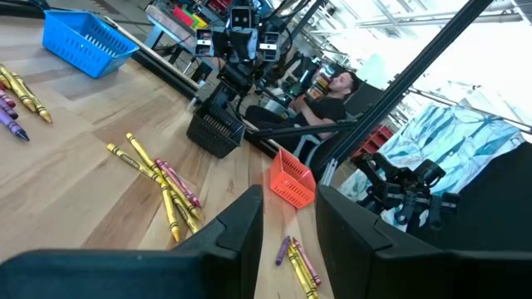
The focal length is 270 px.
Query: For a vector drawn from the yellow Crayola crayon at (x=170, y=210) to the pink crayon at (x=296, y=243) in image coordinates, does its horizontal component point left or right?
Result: right
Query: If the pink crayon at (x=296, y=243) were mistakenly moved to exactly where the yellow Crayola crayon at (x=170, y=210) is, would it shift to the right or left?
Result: left
